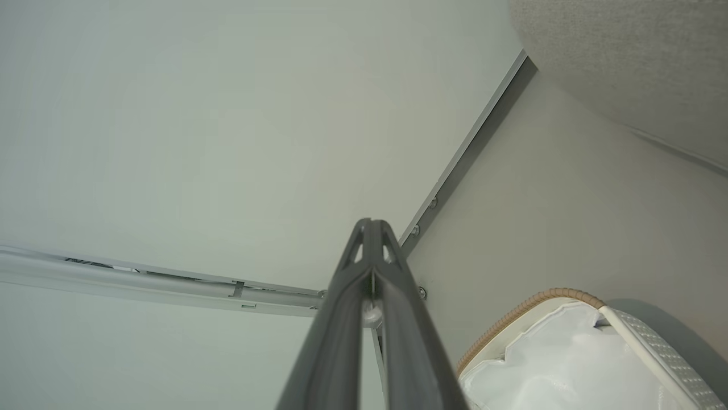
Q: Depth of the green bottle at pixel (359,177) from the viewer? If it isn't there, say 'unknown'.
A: unknown
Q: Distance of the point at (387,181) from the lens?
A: 699 mm
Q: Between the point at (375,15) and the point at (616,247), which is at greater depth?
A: The point at (375,15)
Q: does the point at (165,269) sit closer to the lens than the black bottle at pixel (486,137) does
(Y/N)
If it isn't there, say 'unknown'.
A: unknown
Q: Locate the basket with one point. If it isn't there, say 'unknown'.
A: (534,304)
